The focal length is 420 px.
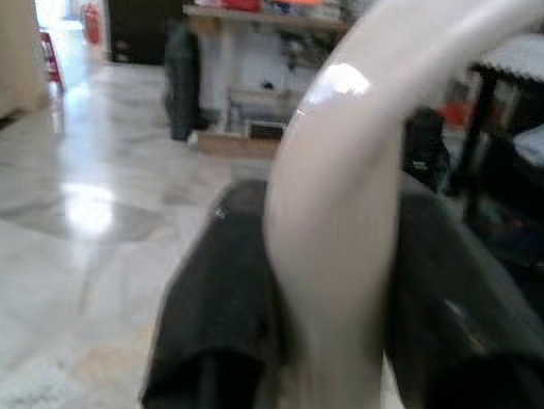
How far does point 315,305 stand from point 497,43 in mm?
67

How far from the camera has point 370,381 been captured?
0.076m

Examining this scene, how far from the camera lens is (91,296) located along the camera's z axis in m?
1.197

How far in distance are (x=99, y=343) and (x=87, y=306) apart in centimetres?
14.4

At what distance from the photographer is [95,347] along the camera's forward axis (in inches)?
41.01

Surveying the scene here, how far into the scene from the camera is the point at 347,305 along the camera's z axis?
2.61 inches

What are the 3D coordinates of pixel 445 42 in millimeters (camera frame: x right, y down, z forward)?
(36, -33, 86)

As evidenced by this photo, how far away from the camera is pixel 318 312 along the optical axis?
6.7 cm

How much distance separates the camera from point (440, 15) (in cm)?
8.6

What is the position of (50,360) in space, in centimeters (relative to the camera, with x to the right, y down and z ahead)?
(-52.7, 37.0, 99.5)

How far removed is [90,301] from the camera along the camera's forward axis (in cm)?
118.0

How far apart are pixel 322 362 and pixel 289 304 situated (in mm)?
13

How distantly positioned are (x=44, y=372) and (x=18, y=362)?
2.83 inches

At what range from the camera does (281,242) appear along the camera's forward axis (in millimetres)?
66
